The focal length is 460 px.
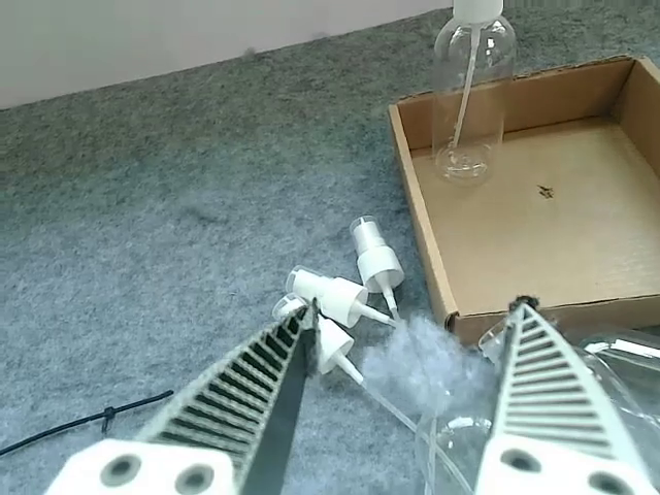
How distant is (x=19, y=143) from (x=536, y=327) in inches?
17.12

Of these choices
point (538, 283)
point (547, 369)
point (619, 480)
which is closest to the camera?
point (619, 480)

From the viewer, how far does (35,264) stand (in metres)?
0.311

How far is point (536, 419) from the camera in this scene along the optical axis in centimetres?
8.5

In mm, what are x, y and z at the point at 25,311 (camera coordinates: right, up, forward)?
(-188, -41, 289)

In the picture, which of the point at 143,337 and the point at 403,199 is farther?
the point at 403,199

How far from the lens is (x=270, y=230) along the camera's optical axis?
295 millimetres

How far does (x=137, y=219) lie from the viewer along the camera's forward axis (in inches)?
12.64

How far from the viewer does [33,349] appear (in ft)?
0.894

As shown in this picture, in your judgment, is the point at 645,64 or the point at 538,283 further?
the point at 645,64

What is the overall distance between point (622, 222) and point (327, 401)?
18.6 centimetres

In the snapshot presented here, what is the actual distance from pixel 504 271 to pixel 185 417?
0.664ft

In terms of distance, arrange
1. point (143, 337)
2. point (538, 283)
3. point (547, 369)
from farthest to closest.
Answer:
1. point (143, 337)
2. point (538, 283)
3. point (547, 369)

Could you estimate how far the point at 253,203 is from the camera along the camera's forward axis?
31.2 centimetres

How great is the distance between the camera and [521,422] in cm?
8.5

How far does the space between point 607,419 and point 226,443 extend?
69 mm

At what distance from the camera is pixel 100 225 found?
323 millimetres

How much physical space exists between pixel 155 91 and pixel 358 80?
0.586 ft

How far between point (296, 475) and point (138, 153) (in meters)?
0.268

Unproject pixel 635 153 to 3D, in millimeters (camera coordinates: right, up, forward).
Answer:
(185, 56, 282)

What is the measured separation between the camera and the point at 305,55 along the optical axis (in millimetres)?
405

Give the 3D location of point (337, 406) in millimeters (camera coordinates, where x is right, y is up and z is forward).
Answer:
(4, -77, 224)

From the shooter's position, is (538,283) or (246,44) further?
(246,44)
